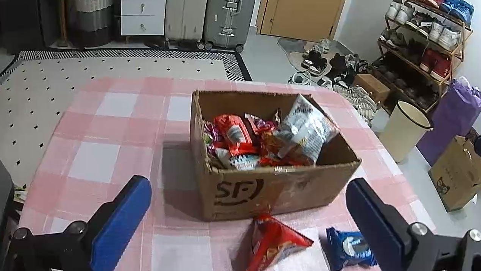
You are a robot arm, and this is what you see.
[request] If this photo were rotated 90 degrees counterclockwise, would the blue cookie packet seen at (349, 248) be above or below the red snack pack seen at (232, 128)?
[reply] above
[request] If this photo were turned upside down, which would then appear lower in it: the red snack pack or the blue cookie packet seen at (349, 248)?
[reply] the red snack pack
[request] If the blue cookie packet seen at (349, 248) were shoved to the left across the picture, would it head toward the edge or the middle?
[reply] the middle
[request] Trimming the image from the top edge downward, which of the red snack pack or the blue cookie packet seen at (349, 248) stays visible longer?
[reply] the blue cookie packet
